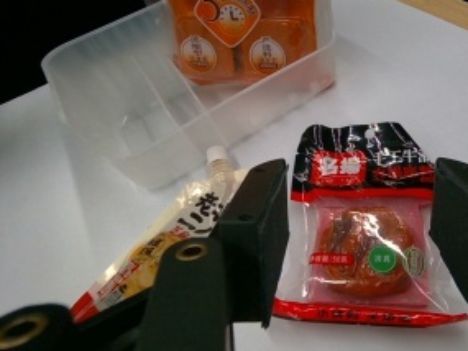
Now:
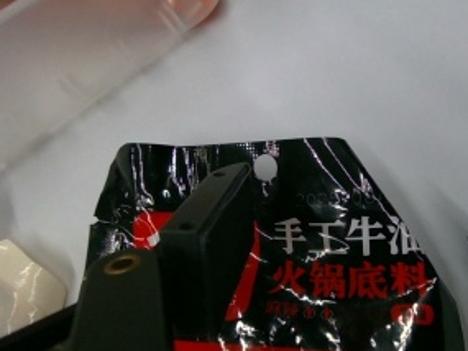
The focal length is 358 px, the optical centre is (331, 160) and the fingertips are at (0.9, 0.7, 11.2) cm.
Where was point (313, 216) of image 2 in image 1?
[389, 149]
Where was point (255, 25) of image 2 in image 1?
[350, 91]
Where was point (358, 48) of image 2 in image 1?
[400, 99]
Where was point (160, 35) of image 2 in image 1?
[306, 94]
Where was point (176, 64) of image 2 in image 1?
[311, 106]
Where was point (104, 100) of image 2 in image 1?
[276, 120]
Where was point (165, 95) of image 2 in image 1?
[307, 119]
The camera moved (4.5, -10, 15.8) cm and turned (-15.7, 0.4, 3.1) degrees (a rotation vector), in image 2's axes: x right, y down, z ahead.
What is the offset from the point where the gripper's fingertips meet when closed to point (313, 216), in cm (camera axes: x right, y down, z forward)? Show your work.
Same point in image 1: (389, 149)
Lens distortion: small
Corrected for the turn = (389, 149) rotated by (15.7, -0.4, -3.1) degrees = (386, 44)
Parallax in y = 44 - 216 = -172 px
Pixels from centre = 44 - 160 = -116 px
Depth = (focal length × move down - pixels from centre × move ahead) / parallax = (358 × (-10) - (-116) × 15.8) / (-172) = (-3580 - (-1832.8)) / (-172) = -1747.2 / (-172) = 10.2 cm
Right of the camera = (x - centre x) × depth / focal length = (313 - 331) × 10.2 / 358 = -0.5 cm
Down from the camera = (y - centre y) × depth / focal length = (216 - 160) × 10.2 / 358 = 1.6 cm
From the fingertips = (right, down, depth) - fingertips = (-0.5, 1.6, 10.2) - (0.9, 0.7, 11.2) = (-1.4, 0.9, -1.0) cm
Would closing now pinch that exact spot? yes
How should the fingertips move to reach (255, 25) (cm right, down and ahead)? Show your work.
Same point in image 1: (350, 91)
Lens distortion: small
Corrected for the turn = (350, 91) rotated by (15.7, -0.4, -3.1) degrees = (342, -20)
Parallax in x = 342 - 255 = 87 px
Pixels from centre = 342 - 331 = 11 px
Depth = (focal length × move right - pixels from centre × move ahead) / parallax = (358 × 4.5 - 11 × 15.8) / 87 = (1611 - 173.8) / 87 = 1437.2 / 87 = 16.5 cm
Right of the camera = (x - centre x) × depth / focal length = (255 - 331) × 16.5 / 358 = -3.5 cm
Down from the camera = (y - centre y) × depth / focal length = (25 - 160) × 16.5 / 358 = -6.2 cm
From the fingertips = (right, down, depth) - fingertips = (-3.5, -6.2, 16.5) - (0.9, 0.7, 11.2) = (-4.4, -6.9, 5.3) cm
Would closing now pinch that exact spot? no
